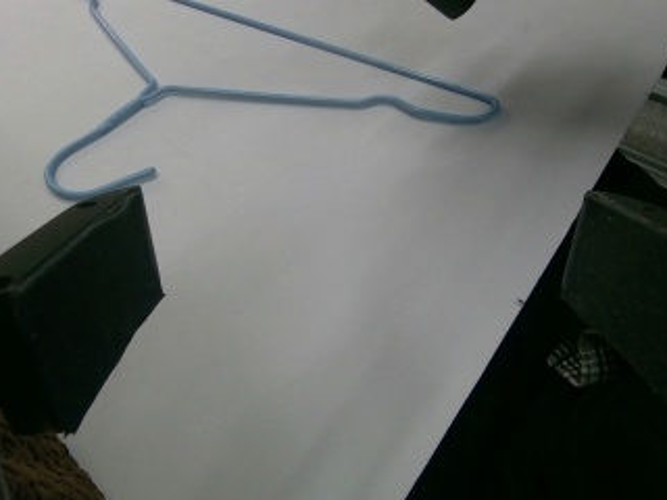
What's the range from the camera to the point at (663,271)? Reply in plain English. The depth is 7.1 cm.
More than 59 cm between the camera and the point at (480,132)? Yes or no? no
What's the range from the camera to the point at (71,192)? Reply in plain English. Roughly 24.0 cm.
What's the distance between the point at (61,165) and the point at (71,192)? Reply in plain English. I'd say 2.6 cm.
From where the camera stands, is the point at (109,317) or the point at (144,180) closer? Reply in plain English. The point at (109,317), I think.
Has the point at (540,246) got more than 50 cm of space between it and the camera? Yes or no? no
